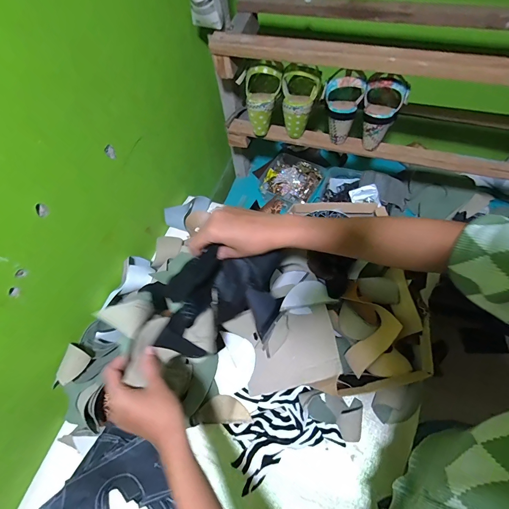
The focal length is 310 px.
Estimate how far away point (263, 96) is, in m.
0.642
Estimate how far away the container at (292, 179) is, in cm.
90.4
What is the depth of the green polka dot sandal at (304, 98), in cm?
66.9
